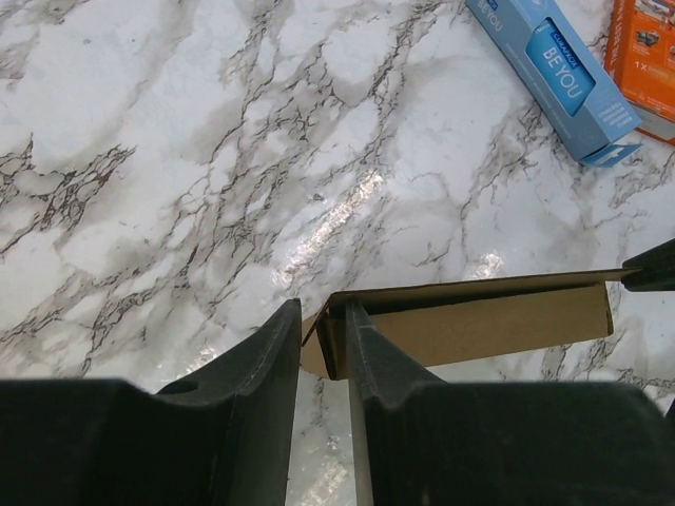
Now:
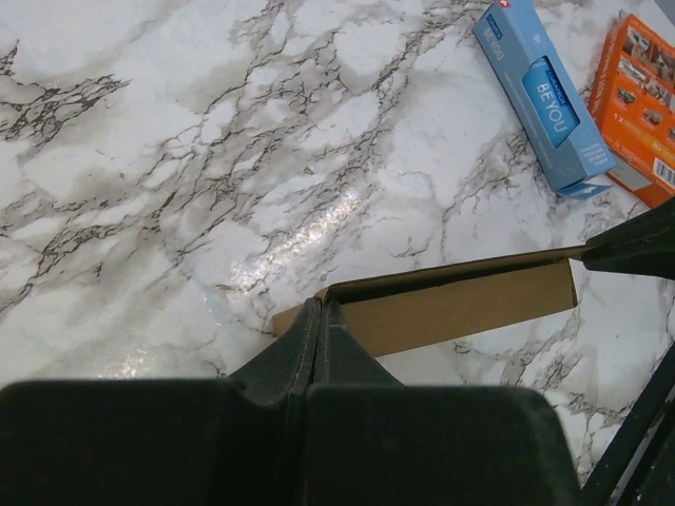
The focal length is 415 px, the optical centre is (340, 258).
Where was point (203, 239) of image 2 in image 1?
[230, 287]
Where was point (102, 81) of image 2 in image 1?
[111, 154]
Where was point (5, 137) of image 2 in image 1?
[40, 228]
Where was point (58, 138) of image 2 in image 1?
[84, 219]
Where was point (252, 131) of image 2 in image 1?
[257, 169]
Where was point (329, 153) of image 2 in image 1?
[335, 174]
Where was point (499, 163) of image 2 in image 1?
[513, 144]
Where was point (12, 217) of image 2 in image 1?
[61, 301]
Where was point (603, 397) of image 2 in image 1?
[654, 368]
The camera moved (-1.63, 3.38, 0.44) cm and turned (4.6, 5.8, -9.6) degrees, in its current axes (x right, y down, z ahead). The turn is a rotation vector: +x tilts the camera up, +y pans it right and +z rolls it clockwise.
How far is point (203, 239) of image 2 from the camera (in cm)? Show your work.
Match in image 1: (230, 287)
Lens distortion: small
Corrected for the turn = (230, 287) rotated by (-4.6, -5.8, 9.6) degrees = (176, 299)
Shift in y = 299 - 239 = 60 px
Pixels from centre = 299 - 258 = 41 px
Depth = (focal length · move down - pixels from centre · move ahead) / shift = (415 · 3.38 - 41 · 0.44) / 60 = (1402.7 - 18.04) / 60 = 1384.66 / 60 = 23.1 cm
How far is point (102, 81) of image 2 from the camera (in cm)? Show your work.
Match in image 1: (111, 154)
Lens distortion: small
Corrected for the turn = (111, 154) rotated by (-4.6, -5.8, 9.6) degrees = (78, 142)
Shift in y = 142 - 81 = 61 px
Pixels from centre = 142 - 258 = -116 px
Depth = (focal length · move down - pixels from centre · move ahead) / shift = (415 · 3.38 - (-116) · 0.44) / 61 = (1402.7 - (-51.04)) / 61 = 1453.74 / 61 = 23.8 cm
